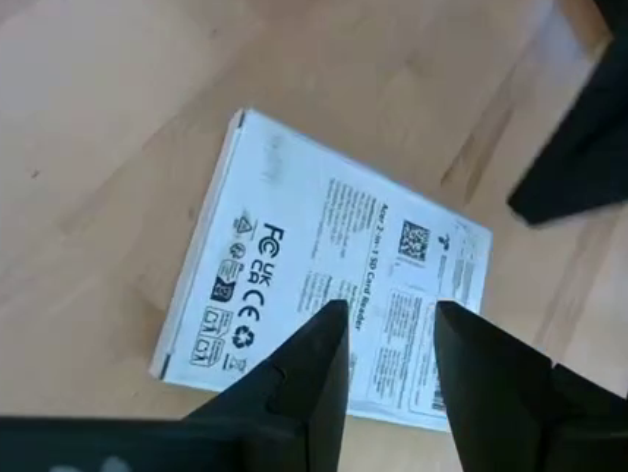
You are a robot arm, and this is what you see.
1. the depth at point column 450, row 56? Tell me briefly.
About 0.222 m from the camera.
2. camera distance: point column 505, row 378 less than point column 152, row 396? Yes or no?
Yes
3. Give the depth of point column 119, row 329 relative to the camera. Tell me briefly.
Around 0.142 m.
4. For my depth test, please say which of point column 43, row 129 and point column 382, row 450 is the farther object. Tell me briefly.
Point column 382, row 450 lies farther out.
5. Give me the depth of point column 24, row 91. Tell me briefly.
Maybe 0.137 m.
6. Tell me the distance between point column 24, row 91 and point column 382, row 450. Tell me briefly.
About 0.172 m, straight-line.
